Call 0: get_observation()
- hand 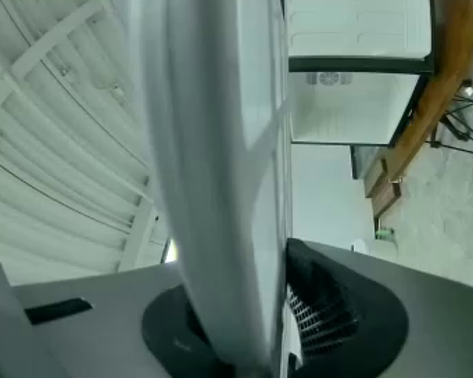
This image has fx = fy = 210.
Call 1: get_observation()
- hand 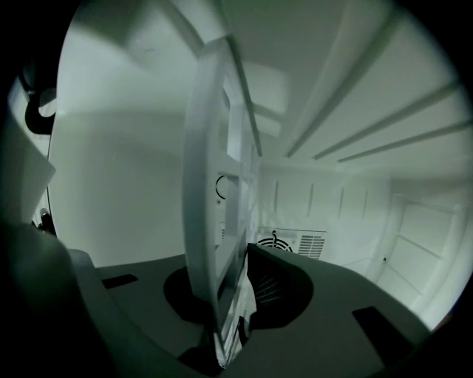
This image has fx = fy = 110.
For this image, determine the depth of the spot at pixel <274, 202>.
18 centimetres
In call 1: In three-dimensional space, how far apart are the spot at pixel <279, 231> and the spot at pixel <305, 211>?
6 centimetres
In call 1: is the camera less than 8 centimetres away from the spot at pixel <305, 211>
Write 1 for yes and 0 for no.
0
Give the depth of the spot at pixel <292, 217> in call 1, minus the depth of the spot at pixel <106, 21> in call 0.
-116 centimetres
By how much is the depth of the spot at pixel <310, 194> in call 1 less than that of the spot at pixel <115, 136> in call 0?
176 centimetres
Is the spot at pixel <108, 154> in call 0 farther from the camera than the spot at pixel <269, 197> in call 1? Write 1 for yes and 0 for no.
1
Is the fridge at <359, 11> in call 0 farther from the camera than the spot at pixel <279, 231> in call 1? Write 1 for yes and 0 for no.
1
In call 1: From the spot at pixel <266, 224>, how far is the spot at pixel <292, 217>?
5 centimetres
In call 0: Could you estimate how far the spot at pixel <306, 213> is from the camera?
310 centimetres
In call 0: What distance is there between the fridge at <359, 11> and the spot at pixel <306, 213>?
298 centimetres
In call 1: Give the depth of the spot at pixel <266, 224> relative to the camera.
19 centimetres
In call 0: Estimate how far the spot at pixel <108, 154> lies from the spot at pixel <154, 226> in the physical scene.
101 centimetres
